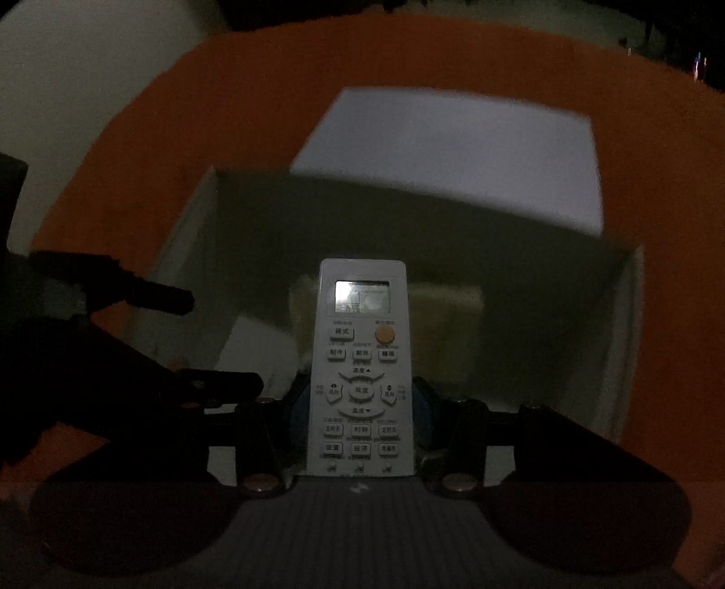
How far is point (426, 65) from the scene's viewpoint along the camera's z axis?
50.6cm

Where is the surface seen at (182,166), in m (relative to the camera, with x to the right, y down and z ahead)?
(-0.338, -0.259, 0.531)

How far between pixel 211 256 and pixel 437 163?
0.265 meters

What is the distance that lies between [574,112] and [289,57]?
627mm

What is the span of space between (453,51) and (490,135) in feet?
1.092

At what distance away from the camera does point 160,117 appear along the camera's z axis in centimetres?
67.7

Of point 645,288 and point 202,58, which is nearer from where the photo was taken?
point 645,288

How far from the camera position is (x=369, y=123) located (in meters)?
0.413

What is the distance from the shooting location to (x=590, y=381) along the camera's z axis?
196 millimetres

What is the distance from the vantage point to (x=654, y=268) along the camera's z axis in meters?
0.279

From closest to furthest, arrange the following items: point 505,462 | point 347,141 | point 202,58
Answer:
1. point 505,462
2. point 347,141
3. point 202,58

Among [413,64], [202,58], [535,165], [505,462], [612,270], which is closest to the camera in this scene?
[612,270]

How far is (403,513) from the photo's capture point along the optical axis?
0.052 meters

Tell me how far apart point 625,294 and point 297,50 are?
0.845 m

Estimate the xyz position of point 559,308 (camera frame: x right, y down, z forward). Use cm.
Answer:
(17.6, 0.2, 27.1)

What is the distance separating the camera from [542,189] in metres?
0.312

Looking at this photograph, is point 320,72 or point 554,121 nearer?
point 554,121

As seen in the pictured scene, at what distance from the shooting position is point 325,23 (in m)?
0.701

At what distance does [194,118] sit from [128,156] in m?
0.215

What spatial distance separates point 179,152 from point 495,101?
58.0 cm

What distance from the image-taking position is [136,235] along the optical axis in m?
0.492

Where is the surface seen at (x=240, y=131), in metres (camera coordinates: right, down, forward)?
(-0.225, -0.318, 0.531)
